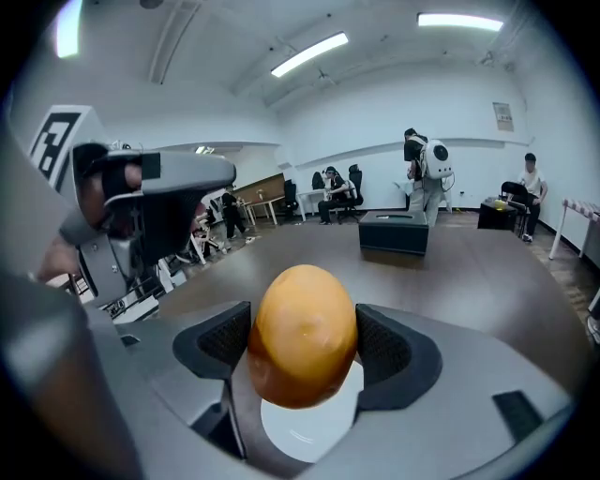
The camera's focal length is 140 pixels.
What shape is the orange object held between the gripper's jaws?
It is rounded and egg-shaped.
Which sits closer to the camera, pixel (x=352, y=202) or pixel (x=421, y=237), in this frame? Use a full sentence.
In this photo, of pixel (x=352, y=202) and pixel (x=421, y=237), the one closer to the camera is pixel (x=421, y=237).
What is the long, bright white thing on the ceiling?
A ceiling light.
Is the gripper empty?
No, the gripper is holding something.
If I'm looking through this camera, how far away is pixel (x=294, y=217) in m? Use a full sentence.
The distance from the camera to pixel (x=294, y=217) comes out to 4.66 meters.
